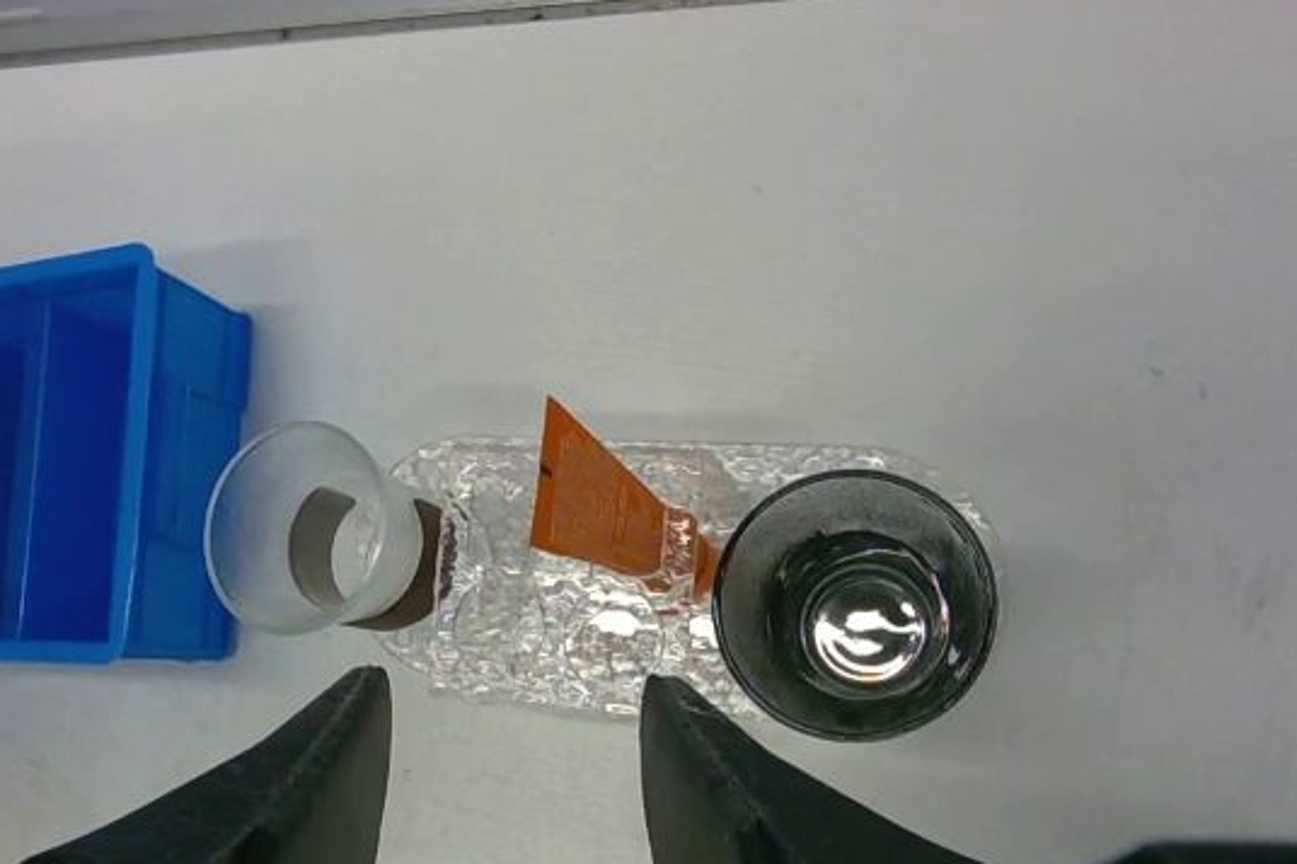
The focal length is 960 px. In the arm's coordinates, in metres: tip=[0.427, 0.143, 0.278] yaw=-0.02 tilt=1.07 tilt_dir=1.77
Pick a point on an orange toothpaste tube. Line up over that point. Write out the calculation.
Orange toothpaste tube: at (601, 516)
Spot straight below the gripper: (759, 711)
Gap right in the image ≈ -0.031 m
Gap up in the image ≈ 0.060 m
Image right, in the arm's axes = (cos(yaw), sin(yaw)) = (cos(-0.02), sin(-0.02)) = (1.000, -0.020)
Image up, in the arm's axes = (-sin(yaw), cos(yaw)) = (0.020, 1.000)
Move = gap right · image right + gap up · image up = -0.031 · (1.000, -0.020) + 0.060 · (0.020, 1.000) = (-0.030, 0.061) m
New position = tip + move = (0.427, 0.143) + (-0.030, 0.061) = (0.397, 0.204) m
Length of the move = √((-0.030)² + 0.061²) = 0.068 m
Lined up to begin with (within 0.02 m)? 0.068 ≥ 0.02, so no
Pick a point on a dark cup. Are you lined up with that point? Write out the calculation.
Dark cup: at (855, 598)
Spot straight below the gripper: (759, 711)
Gap right in the image ≈ 0.042 m
Gap up in the image ≈ 0.041 m
Image right, in the arm's axes = (cos(yaw), sin(yaw)) = (cos(-0.02), sin(-0.02)) = (1.000, -0.020)
Image up, in the arm's axes = (-sin(yaw), cos(yaw)) = (0.020, 1.000)
Move = gap right · image right + gap up · image up = 0.042 · (1.000, -0.020) + 0.041 · (0.020, 1.000) = (0.043, 0.040) m
New position = tip + move = (0.427, 0.143) + (0.043, 0.040) = (0.470, 0.183) m
Length of the move = √(0.043² + 0.040²) = 0.059 m
Lined up (within 0.02 m)? 0.059 ≥ 0.02, so no
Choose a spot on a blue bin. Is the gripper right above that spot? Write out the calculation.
Blue bin: at (68, 453)
Spot straight below the gripper: (759, 711)
Gap right in the image ≈ -0.353 m
Gap up in the image ≈ 0.136 m
Image right, in the arm's axes = (cos(yaw), sin(yaw)) = (cos(-0.02), sin(-0.02)) = (1.000, -0.020)
Image up, in the arm's axes = (-sin(yaw), cos(yaw)) = (0.020, 1.000)
Move = gap right · image right + gap up · image up = -0.353 · (1.000, -0.020) + 0.136 · (0.020, 1.000) = (-0.350, 0.143) m
New position = tip + move = (0.427, 0.143) + (-0.350, 0.143) = (0.077, 0.286) m
Length of the move = √((-0.350)² + 0.143²) = 0.378 m
Lined up (within 0.02 m)? 0.378 ≥ 0.02, so no
